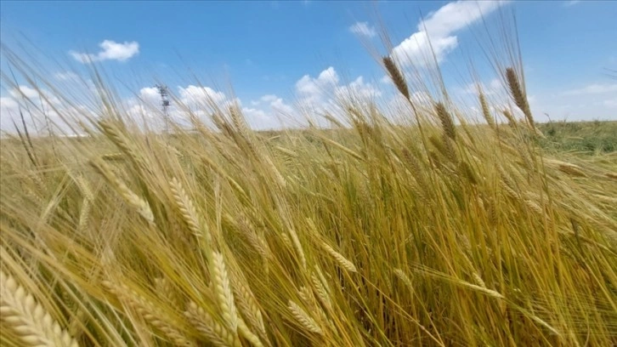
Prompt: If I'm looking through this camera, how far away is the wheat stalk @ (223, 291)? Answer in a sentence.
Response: The camera is 0.388 meters from the wheat stalk @ (223, 291).

